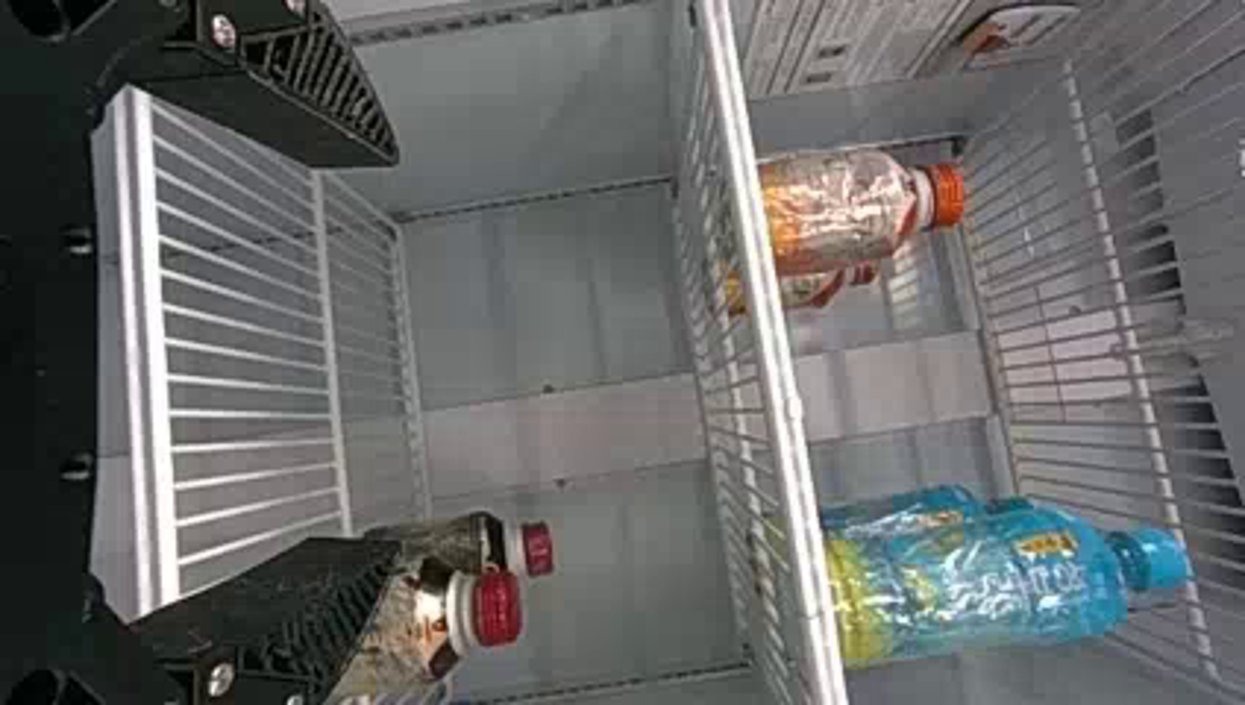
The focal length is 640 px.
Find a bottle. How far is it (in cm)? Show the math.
Location: (1008, 580)
Endpoints: (1003, 516), (1018, 642)
Size in pixels = sqrt((1018 - 1003)^2 + (642 - 516)^2) = 127 px
Physical size ≈ 6.3 cm
Depth = focal length * physical size / size in pixels = 640 * 6.3 / 127 = 31.7 cm
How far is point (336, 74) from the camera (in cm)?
14.5
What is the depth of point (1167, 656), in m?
0.47
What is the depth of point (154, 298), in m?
0.29
